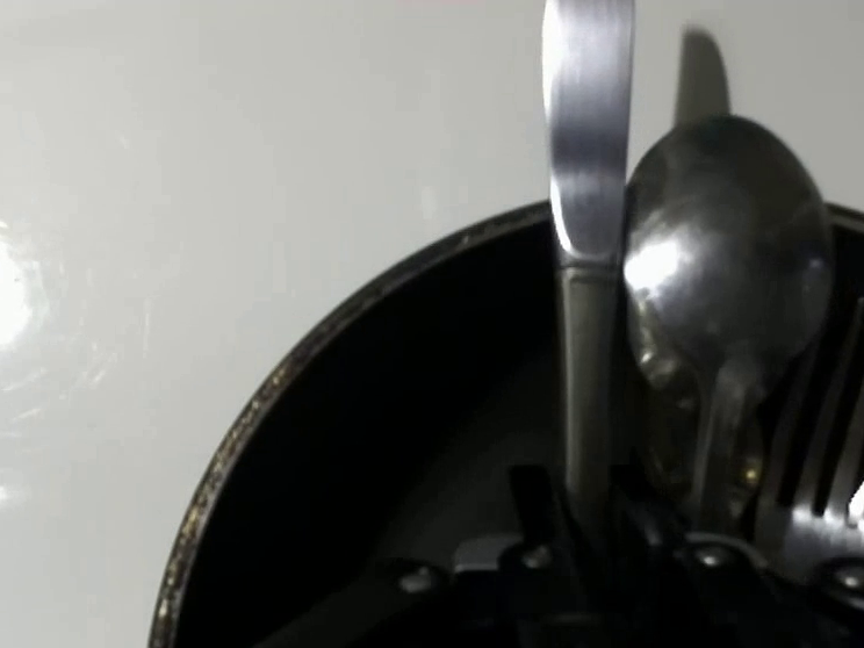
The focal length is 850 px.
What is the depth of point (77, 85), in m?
0.22
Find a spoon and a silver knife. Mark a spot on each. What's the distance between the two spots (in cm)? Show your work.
Spoon: at (728, 231), depth ≈ 16.3 cm
Silver knife: at (589, 173), depth ≈ 15.8 cm
Difference across the image ≈ 2.9 cm
Depth difference = 16.3 - 15.8 = 0.5 cm
Straight-line distance = sqrt(difference across the image^2 + depth difference^2) = sqrt(2.9^2 + 0.5^2) = 2.9 cm
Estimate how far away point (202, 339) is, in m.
0.20
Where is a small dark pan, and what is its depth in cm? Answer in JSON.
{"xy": [236, 447], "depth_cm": 15.5}
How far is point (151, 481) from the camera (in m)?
0.19
